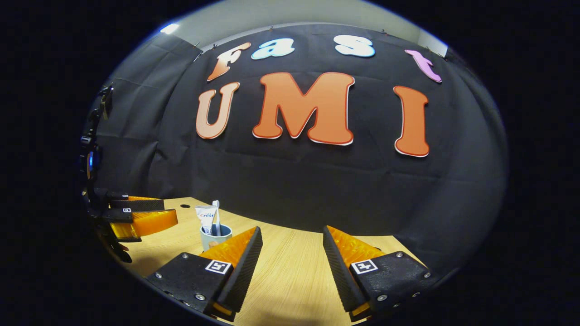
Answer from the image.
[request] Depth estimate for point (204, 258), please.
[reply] 6.4 centimeters
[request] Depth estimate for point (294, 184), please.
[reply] 51.2 centimeters
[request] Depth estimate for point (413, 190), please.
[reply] 38.7 centimeters
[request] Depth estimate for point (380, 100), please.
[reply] 39.0 centimeters
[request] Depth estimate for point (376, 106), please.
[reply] 39.9 centimeters
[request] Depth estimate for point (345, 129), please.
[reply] 44.7 centimeters
